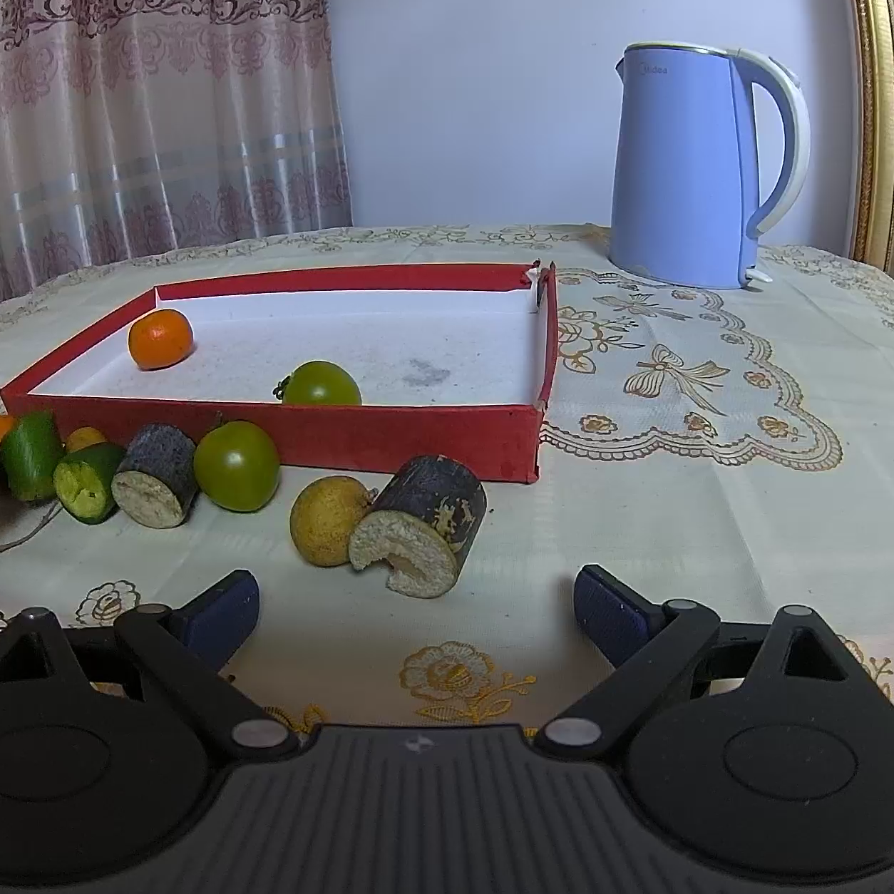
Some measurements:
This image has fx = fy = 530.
[request] Starting above the green tomato at <237, 458>, does the gripper need to move right in the image to reach the pale blue electric kettle?
[reply] Yes.
[request] If we cropped this photo down to only its left half, would the green tomato at <237, 458> still be in it?
[reply] Yes.
[request] If a second camera were placed far out along the first camera's view direction, facing back at it, which object would it see as closer, the green tomato at <237, 458> or the pale blue electric kettle?
[reply] The pale blue electric kettle.
[request] If someone looked at this image through the back of the sheet, on which side of the pale blue electric kettle would they see the small yellow round fruit at <329, 510>, left or right?
[reply] Right.
